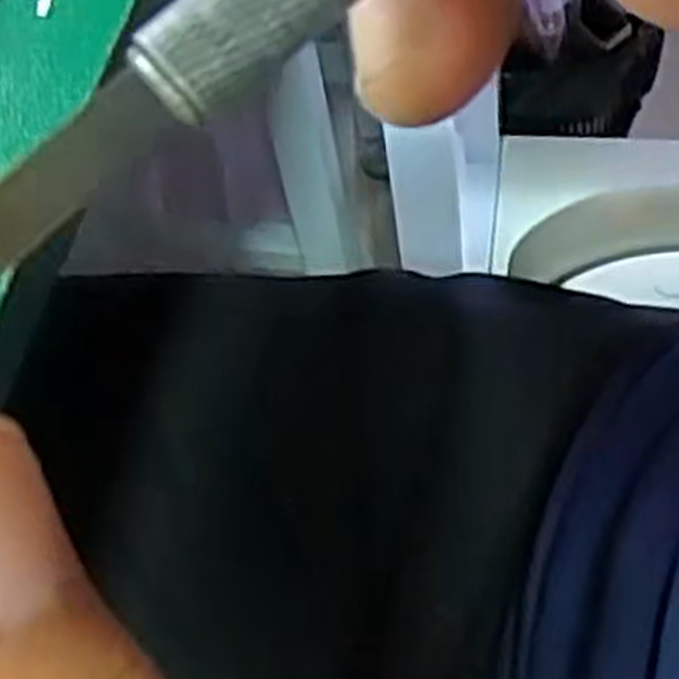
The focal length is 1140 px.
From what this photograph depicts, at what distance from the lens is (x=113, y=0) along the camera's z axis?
31.4cm

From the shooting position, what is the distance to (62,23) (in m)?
0.31

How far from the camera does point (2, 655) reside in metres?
0.08

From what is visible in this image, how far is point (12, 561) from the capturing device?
0.270 ft

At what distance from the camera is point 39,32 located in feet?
1.02

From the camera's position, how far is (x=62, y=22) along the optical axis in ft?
1.02

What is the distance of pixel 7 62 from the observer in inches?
11.96

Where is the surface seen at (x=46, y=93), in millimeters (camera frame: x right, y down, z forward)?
(-76, -65, 297)

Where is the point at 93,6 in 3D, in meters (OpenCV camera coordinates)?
(-0.068, -0.093, 0.314)

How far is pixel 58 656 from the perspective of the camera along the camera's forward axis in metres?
0.08

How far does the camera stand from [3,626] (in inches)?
3.20

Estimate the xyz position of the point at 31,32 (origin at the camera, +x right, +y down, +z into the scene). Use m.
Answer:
(-0.084, -0.084, 0.310)
